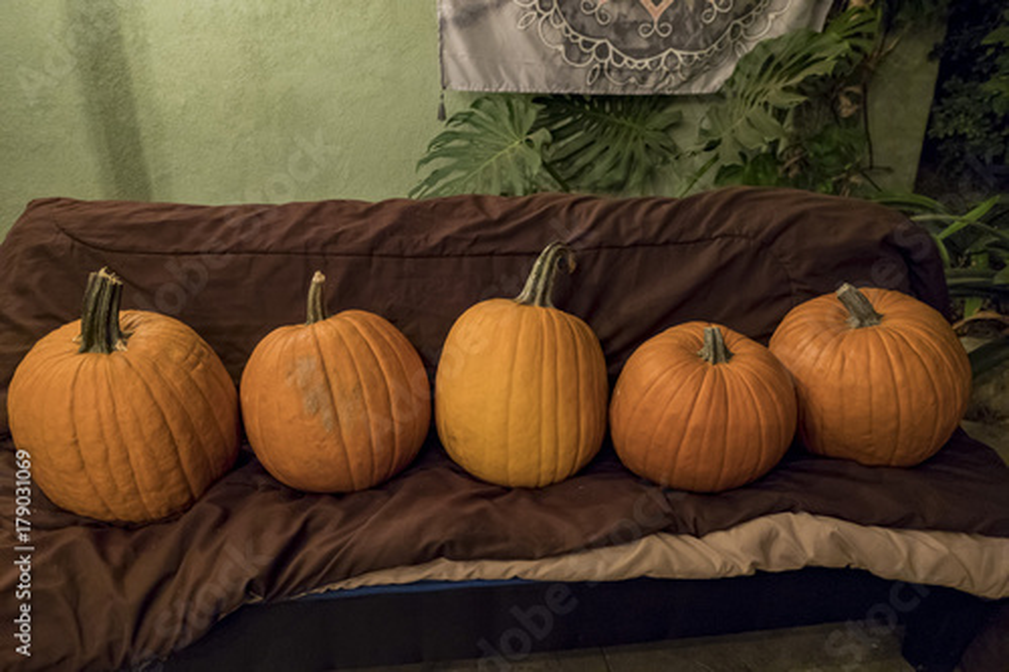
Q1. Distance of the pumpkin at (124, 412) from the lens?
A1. 96.0cm

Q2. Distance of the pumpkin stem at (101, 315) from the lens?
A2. 97.0cm

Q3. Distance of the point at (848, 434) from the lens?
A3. 106.9cm

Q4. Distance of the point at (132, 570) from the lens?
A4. 93.1cm

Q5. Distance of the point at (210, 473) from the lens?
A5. 105.8cm

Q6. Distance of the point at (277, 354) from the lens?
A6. 103.7cm

